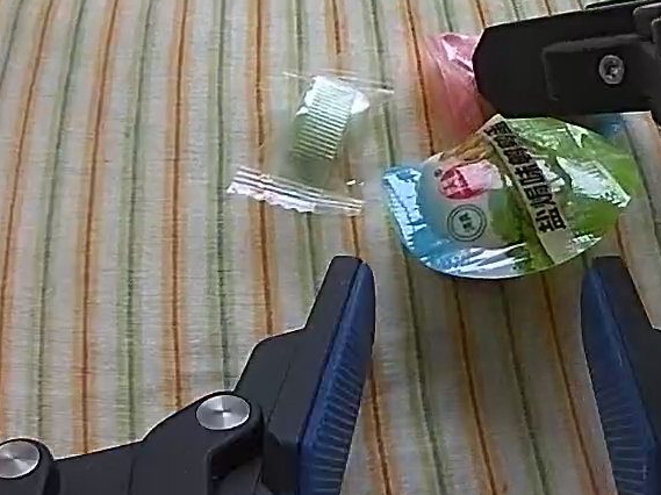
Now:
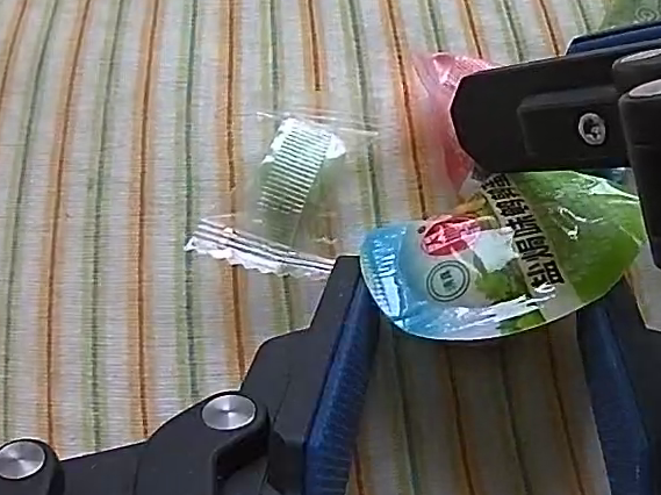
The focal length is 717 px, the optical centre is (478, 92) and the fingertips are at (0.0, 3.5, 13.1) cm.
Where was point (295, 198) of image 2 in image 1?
[325, 144]
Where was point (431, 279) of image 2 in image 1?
[450, 220]
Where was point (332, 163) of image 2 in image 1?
[357, 116]
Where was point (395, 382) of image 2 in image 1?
[408, 316]
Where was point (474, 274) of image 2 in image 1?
[489, 217]
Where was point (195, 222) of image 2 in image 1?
[227, 167]
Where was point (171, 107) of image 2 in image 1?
[203, 65]
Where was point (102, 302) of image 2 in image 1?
[138, 238]
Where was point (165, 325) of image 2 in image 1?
[197, 260]
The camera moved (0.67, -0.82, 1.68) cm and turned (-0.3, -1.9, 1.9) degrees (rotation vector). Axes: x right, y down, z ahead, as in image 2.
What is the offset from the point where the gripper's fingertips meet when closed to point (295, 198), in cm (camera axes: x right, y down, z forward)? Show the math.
Match in image 1: (325, 144)
Lens distortion: small
With the camera's turn undone = (325, 144) rotated by (0.3, 1.9, -1.9) degrees = (351, 145)
Parallax in x = 351 - 295 = 56 px
Pixels from centre = 351 - 478 = -127 px
Depth = (focal length × move right - pixels from centre × move ahead) / parallax = (717 × 0.67 - (-127) × 1.68) / 56 = (480.39 - (-213.36)) / 56 = 693.75 / 56 = 12.4 cm
Right of the camera ≈ -3.3 cm
Down from the camera ≈ 1.9 cm
From the fingertips = (right, down, depth) - fingertips = (-3.3, 1.9, 12.4) - (0.0, 3.5, 13.1) = (-3.3, -1.6, -0.7) cm
Would the fingertips close on that exact spot? maybe
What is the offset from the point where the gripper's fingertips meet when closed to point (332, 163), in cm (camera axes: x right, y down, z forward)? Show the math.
Match in image 1: (357, 116)
Lens distortion: small
With the camera's turn undone = (357, 116) rotated by (0.3, 1.9, -1.9) degrees = (382, 116)
Parallax in x = 382 - 332 = 50 px
Pixels from centre = 382 - 478 = -96 px
Depth = (focal length × move right - pixels from centre × move ahead) / parallax = (717 × 0.67 - (-96) × 1.68) / 50 = (480.39 - (-161.28)) / 50 = 641.67 / 50 = 12.8 cm
Right of the camera = (x - centre x) × depth / focal length = (332 - 478) × 12.8 / 717 = -2.6 cm
Down from the camera = (y - centre y) × depth / focal length = (163 - 92) × 12.8 / 717 = 1.3 cm
From the fingertips = (right, down, depth) - fingertips = (-2.6, 1.3, 12.8) - (0.0, 3.5, 13.1) = (-2.6, -2.2, -0.3) cm
Would the fingertips close on that exact spot? no
